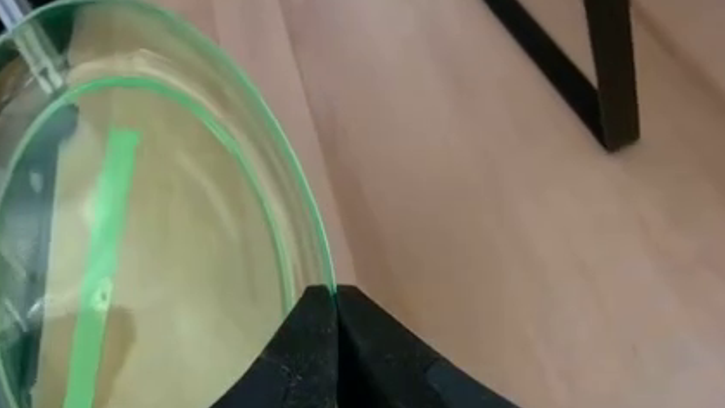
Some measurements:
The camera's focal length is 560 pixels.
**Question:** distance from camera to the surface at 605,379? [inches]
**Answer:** Its depth is about 6.9 inches.

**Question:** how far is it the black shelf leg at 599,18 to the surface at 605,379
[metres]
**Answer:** Close to 0.102 metres.

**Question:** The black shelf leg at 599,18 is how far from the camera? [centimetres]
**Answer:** It's roughly 15.5 centimetres from the lens.

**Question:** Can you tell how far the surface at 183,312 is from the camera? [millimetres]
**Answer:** Looks like 127 millimetres.

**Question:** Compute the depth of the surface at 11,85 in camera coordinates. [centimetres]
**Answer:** Approximately 14.1 centimetres.

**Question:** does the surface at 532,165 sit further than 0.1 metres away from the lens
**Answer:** Yes

